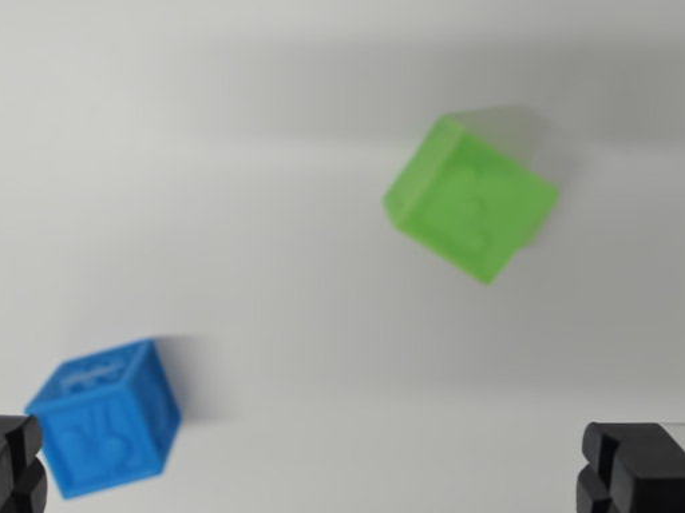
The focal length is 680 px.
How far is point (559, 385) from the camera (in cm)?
39.0
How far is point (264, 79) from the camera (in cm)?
34.1
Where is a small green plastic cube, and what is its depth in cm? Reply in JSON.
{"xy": [463, 199], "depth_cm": 30.4}
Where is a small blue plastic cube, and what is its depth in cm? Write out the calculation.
Location: (106, 409)
Opposite edges: (87, 357), (123, 483)
Size in pixels = √((123 - 87)² + (483 - 357)²) = 131 px
Actual size ≈ 7.1 cm
Depth = focal length × actual size / size in pixels = 680 × 7.1 / 131 = 36.9 cm
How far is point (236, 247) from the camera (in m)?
0.365
